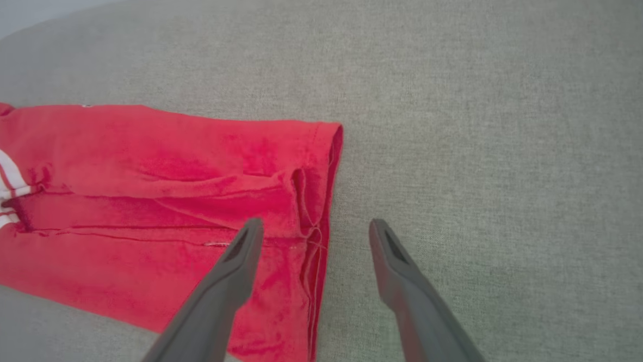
Which is closer: the spot at (x=158, y=57), the spot at (x=250, y=153)? Use a full sentence.
Comparing the spot at (x=158, y=57) and the spot at (x=250, y=153), the smaller distance from the camera belongs to the spot at (x=250, y=153).

I'd like the distance from the camera to the spot at (x=305, y=196). Use a full sentence.
The scene depth at the spot at (x=305, y=196) is 153 mm.

Could you estimate how far the spot at (x=274, y=357) is from the camera? Use a full sentence.
Seen from the camera, the spot at (x=274, y=357) lies at a depth of 146 mm.

